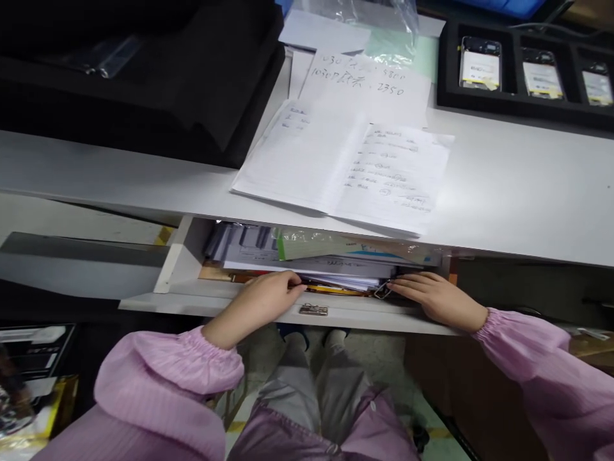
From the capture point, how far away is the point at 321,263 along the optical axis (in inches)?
15.15

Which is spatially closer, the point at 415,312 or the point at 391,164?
the point at 391,164

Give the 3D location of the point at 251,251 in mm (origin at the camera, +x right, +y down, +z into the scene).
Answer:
(-95, 51, 396)

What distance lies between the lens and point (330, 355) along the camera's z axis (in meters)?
0.758

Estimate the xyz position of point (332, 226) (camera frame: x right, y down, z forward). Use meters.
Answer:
(0.034, -0.007, 0.264)

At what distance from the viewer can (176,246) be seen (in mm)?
364

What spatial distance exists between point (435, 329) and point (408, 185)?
0.277 metres

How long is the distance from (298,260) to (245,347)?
0.955 meters

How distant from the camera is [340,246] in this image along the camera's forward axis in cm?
35.6

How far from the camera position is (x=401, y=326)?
0.264 metres

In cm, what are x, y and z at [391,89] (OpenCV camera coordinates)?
(13.5, -30.2, 30.7)

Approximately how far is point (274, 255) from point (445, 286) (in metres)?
0.296

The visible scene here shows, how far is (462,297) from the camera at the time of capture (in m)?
0.260

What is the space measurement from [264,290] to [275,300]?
2.2 cm

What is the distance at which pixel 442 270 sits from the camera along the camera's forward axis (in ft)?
1.086

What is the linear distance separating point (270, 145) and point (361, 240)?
0.234 meters

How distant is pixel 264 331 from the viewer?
105.5 centimetres

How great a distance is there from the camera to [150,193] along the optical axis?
11.71 inches

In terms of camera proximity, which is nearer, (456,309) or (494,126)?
(456,309)

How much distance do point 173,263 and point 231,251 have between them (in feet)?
0.260
